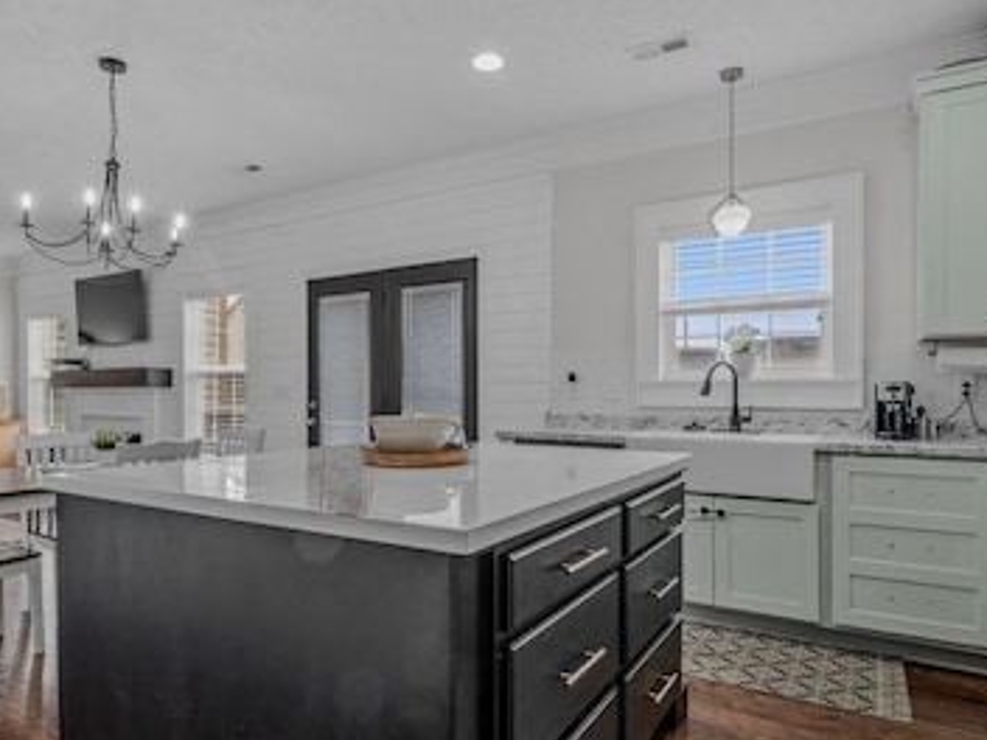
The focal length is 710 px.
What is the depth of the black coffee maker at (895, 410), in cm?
334.5
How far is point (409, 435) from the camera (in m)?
2.115
